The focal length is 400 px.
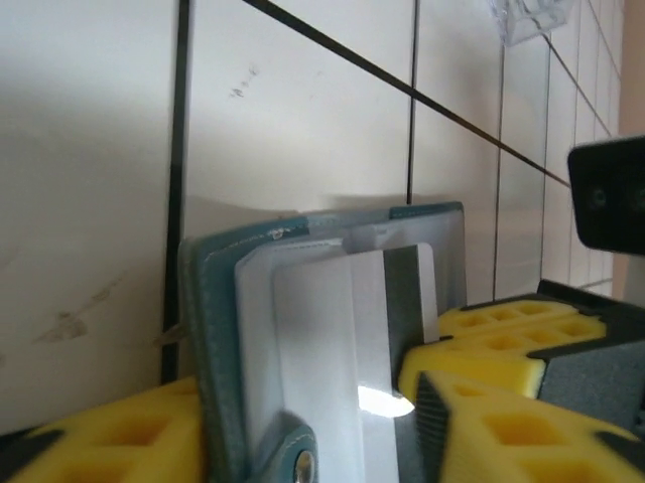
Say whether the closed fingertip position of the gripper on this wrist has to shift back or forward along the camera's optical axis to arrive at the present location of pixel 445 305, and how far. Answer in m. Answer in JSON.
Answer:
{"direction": "forward", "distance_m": 0.059}

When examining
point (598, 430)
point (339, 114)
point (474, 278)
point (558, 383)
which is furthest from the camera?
point (474, 278)

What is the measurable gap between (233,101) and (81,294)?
5.7 cm

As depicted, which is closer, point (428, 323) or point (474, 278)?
point (428, 323)

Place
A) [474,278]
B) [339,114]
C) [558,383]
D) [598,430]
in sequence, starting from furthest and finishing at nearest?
[474,278], [339,114], [558,383], [598,430]

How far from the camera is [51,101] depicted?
72mm

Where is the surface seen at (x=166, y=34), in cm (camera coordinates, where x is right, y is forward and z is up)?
(-3.4, 8.7, 4.6)

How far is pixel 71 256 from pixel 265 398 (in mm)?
46

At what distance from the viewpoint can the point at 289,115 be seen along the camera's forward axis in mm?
114

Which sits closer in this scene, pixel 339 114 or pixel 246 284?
pixel 246 284

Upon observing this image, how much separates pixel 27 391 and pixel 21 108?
5.0 cm

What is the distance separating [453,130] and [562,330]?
10.5cm

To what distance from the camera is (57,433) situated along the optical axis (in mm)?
63

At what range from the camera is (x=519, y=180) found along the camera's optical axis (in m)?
0.27

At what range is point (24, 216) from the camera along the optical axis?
0.227 ft

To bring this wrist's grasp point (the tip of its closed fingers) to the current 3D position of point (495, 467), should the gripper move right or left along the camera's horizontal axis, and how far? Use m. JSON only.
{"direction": "right", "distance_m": 0.023}

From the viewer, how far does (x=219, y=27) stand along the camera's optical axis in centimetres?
9.6

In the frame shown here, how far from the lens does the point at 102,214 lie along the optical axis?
0.257 feet

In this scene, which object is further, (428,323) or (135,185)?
(428,323)

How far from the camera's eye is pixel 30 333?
0.07m

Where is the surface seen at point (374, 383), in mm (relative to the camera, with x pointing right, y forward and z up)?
(16, 118, -42)

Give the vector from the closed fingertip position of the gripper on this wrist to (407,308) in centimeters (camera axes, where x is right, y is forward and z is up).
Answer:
(2.6, 3.0, 1.4)

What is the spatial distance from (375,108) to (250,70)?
5.6cm

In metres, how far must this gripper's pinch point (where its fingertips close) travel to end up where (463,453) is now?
0.04

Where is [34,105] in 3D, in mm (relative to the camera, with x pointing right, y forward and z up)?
(-51, 70, 25)

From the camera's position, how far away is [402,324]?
12.3 cm
